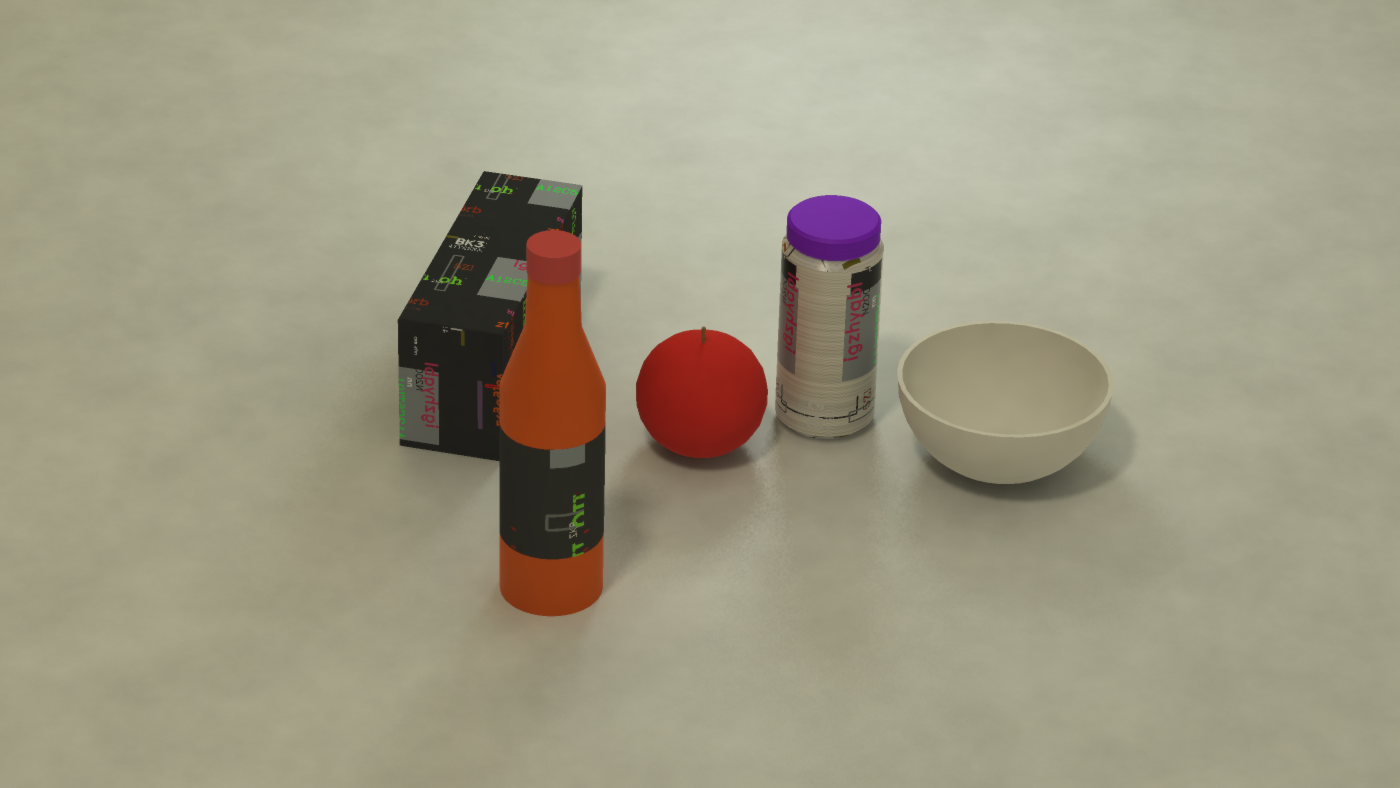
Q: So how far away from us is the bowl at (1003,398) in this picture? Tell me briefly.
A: Around 2.57 m.
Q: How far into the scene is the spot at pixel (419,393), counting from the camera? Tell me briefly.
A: I'd say 2.51 m.
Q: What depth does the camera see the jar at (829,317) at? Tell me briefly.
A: 2.50 m or so.
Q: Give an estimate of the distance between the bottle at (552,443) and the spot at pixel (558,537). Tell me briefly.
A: Straight line: 0.06 m.
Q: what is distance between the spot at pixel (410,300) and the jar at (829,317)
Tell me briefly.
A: That's roughly 0.25 m.
